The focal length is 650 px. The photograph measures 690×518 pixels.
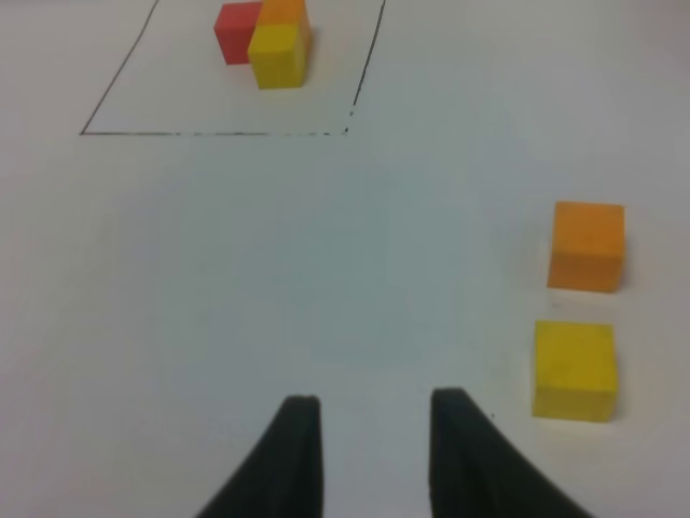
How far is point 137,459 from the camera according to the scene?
392 millimetres

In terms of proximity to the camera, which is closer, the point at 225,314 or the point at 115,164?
the point at 225,314

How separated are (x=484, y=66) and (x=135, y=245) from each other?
1.087ft

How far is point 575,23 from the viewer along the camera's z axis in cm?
58.6

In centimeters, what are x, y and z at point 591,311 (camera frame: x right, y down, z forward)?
(15.4, 3.0, 40.5)

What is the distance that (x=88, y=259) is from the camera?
503mm

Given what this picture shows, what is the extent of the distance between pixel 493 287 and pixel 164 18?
0.494m

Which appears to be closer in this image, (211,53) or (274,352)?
(274,352)

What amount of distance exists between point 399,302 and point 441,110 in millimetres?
196

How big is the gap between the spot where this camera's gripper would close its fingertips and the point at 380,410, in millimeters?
272

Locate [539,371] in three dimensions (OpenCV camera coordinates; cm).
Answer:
(10.5, 5.8, 34.8)

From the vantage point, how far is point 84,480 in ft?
1.276

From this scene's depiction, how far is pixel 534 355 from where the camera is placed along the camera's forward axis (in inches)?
14.03

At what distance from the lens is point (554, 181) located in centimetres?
47.4

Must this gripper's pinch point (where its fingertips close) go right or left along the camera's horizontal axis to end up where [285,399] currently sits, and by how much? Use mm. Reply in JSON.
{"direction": "left", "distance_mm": 40}

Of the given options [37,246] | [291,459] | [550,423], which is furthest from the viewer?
[37,246]

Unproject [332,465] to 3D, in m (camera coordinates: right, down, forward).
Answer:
(-0.006, 0.115, 0.369)

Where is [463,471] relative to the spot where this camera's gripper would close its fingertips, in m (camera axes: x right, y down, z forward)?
(0.012, -0.002, -0.028)

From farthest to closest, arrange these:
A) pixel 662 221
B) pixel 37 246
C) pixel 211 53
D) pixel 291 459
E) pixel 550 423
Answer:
pixel 211 53 > pixel 37 246 > pixel 662 221 > pixel 550 423 > pixel 291 459

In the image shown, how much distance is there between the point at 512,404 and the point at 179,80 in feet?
1.461

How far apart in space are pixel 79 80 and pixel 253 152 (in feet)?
0.783

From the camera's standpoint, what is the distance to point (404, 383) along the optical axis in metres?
0.393

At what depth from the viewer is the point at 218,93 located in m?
0.609

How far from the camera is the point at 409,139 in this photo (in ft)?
1.731

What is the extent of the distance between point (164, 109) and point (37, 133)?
124 millimetres

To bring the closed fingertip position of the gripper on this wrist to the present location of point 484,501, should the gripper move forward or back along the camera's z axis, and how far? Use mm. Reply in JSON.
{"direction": "back", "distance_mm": 37}

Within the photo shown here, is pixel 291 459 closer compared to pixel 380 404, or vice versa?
pixel 291 459
